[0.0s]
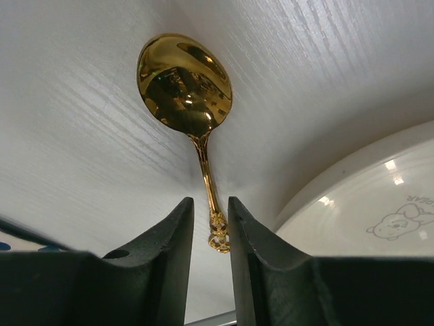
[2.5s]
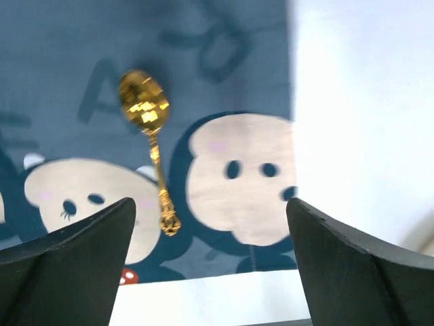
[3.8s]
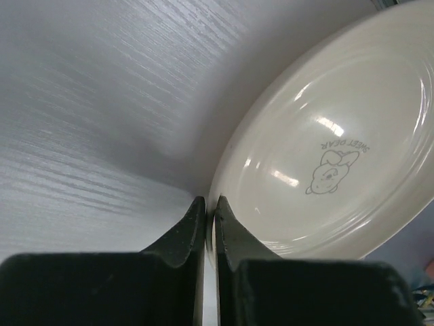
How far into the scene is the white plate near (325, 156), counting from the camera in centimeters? 16.5 centimeters
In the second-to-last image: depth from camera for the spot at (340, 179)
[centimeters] 24.5 centimeters
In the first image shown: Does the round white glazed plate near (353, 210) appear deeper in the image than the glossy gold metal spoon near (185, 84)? yes
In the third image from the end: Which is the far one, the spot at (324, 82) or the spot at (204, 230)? the spot at (204, 230)
